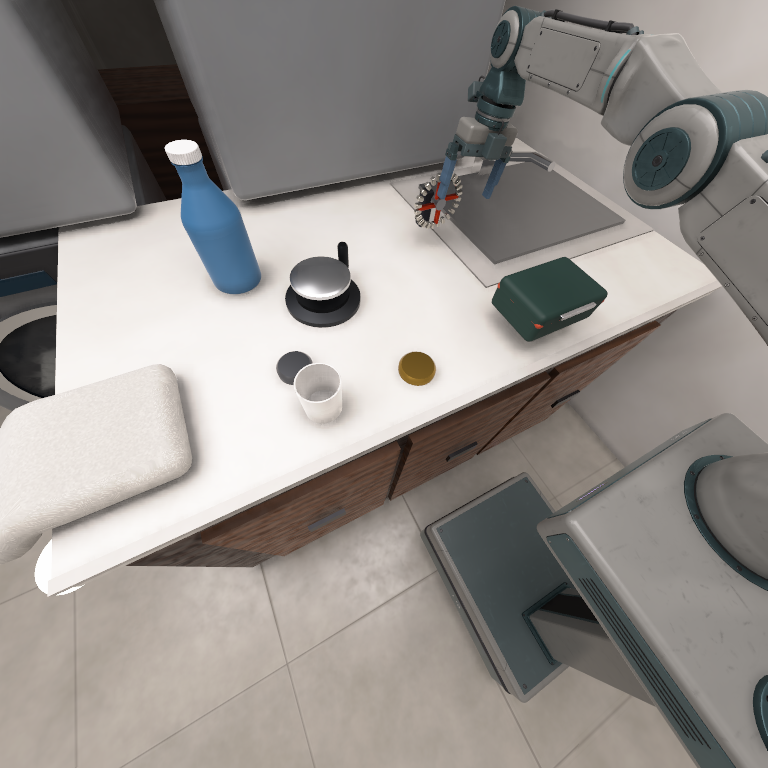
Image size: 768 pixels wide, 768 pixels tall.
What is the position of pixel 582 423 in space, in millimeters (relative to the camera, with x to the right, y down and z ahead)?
(997, 198, 1548)

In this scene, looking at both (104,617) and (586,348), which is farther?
(104,617)

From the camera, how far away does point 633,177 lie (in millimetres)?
361

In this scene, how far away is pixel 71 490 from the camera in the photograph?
42.5 cm

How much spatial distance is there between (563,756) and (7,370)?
2.108 m

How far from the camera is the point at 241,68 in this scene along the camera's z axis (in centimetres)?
65.0

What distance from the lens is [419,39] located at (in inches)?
29.37

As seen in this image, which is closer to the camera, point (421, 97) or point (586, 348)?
point (586, 348)

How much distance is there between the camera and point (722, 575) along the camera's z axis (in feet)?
1.161

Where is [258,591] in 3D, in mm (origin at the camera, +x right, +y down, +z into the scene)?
(-455, 752, 1118)

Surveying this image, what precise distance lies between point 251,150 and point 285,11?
0.851ft

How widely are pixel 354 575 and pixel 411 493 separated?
377 millimetres

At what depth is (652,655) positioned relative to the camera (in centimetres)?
32.8

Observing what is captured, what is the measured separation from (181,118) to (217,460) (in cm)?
155.7

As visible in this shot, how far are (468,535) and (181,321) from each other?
102.4 centimetres

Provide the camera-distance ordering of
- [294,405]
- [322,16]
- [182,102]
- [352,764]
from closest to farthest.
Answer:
[294,405] → [322,16] → [352,764] → [182,102]

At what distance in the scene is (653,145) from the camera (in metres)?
0.336

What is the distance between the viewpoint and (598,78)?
38.4cm

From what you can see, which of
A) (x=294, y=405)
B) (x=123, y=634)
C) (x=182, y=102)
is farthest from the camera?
(x=182, y=102)

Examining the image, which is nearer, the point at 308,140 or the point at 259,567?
the point at 308,140

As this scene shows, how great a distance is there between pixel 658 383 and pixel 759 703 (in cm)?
116.5

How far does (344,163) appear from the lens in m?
0.891

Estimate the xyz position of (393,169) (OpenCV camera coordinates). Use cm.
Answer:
(3.0, -67.7, 97.3)
